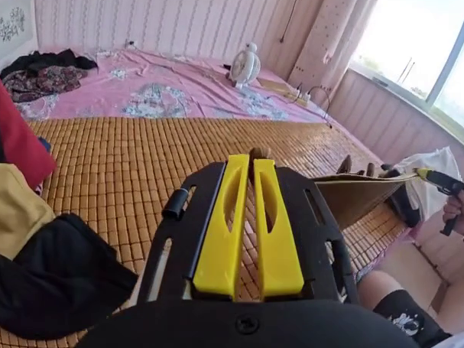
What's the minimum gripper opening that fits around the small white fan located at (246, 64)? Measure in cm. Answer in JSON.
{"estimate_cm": 25}
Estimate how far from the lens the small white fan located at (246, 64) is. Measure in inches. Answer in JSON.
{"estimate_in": 54}
